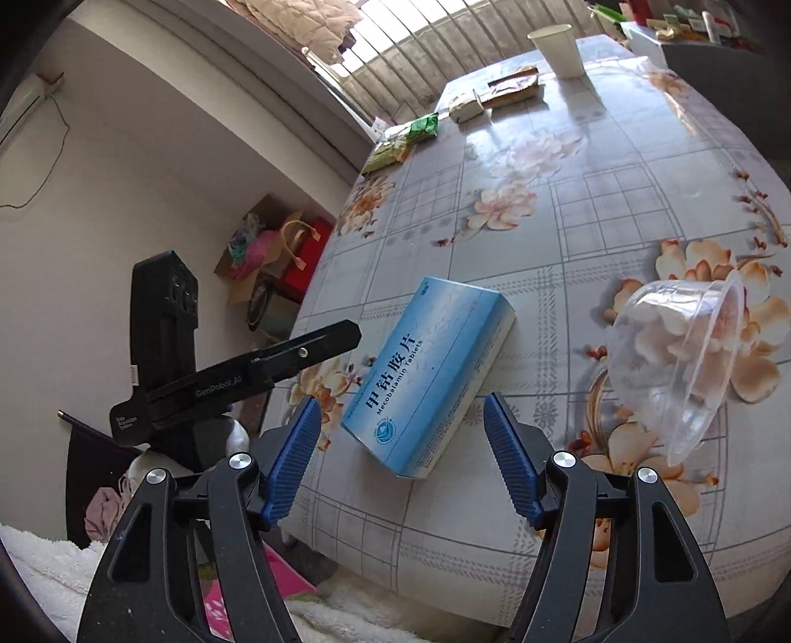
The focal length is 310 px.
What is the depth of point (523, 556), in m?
0.125
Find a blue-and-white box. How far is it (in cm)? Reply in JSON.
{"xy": [432, 365], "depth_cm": 19.2}
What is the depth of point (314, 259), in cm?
125.9
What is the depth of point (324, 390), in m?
0.298
